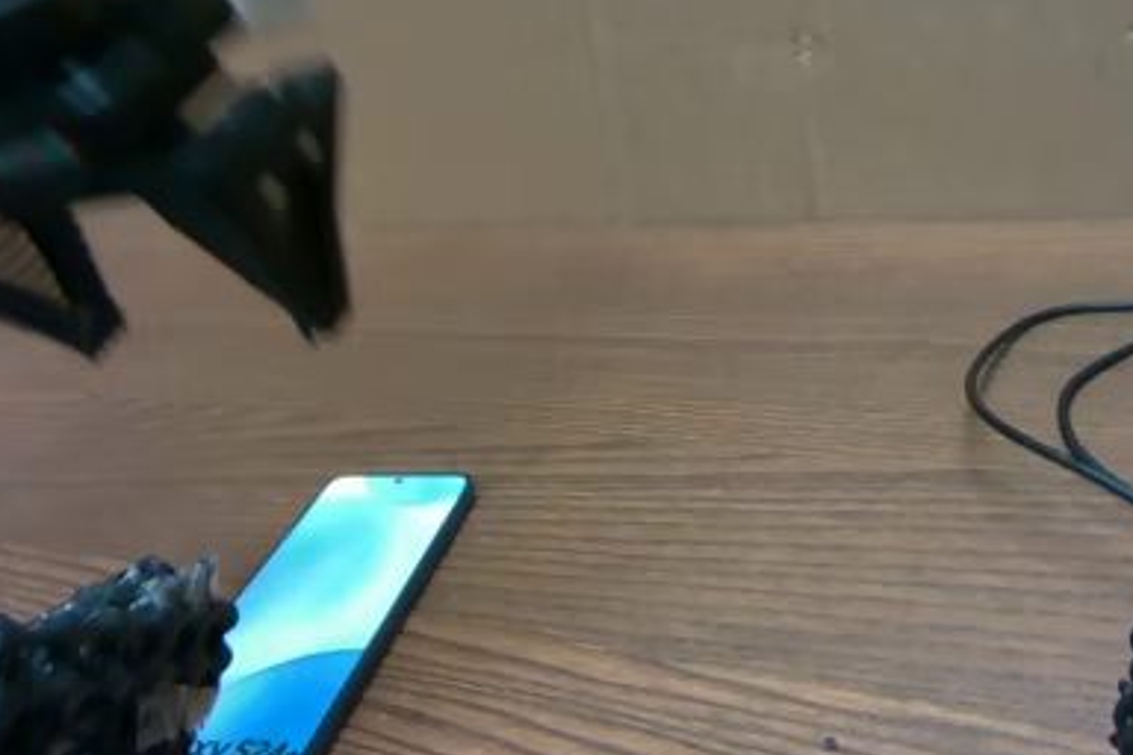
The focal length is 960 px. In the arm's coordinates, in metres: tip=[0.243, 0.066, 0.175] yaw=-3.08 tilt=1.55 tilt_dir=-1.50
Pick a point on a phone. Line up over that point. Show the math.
Phone: at (334, 588)
Going straight down, the gripper lands: below the image
Gap right in the image ~ -0.170 m
Gap up in the image ~ 0.215 m
Image right, in the arm's axes = (cos(yaw), sin(yaw)) = (cos(-3.08), sin(-3.08)) = (-0.998, -0.062)
Image up, in the arm's axes = (-sin(yaw), cos(yaw)) = (0.062, -0.998)
Move = gap right * image right + gap up * image up = -0.170 * (-0.998, -0.062) + 0.215 * (0.062, -0.998) = (0.183, -0.204) m
Target = tip + move = (0.243, 0.066) + (0.183, -0.204) = (0.426, -0.138) m
Length of the move = sqrt(0.183**2 + (-0.204)**2) = 0.274 m
Lined up to begin with (within 0.02 m)? 0.274 >= 0.02, so no
